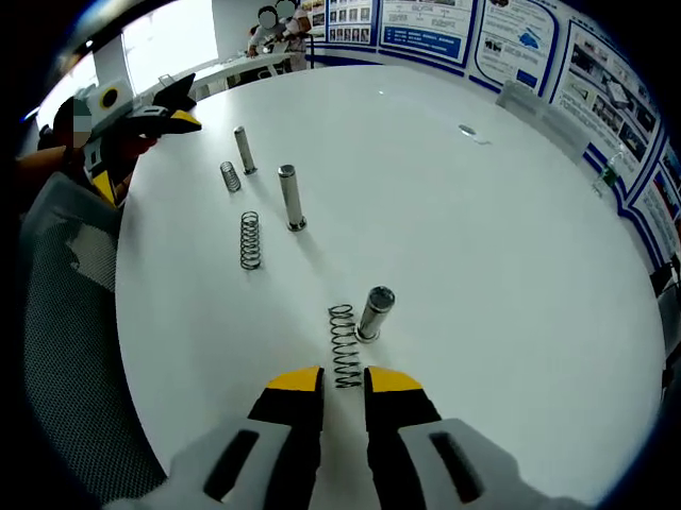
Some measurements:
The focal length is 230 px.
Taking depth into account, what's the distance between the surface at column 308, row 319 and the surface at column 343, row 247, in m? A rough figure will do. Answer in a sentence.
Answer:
The actual distance between the surface at column 308, row 319 and the surface at column 343, row 247 is close to 0.06 metres.
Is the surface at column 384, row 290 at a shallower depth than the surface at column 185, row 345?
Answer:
yes
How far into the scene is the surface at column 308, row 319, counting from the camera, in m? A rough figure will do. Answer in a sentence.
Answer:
The estimated depth of the surface at column 308, row 319 from the camera is 0.14 metres.
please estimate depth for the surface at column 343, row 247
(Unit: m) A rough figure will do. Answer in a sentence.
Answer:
The distance from the camera to the surface at column 343, row 247 is 0.17 metres.
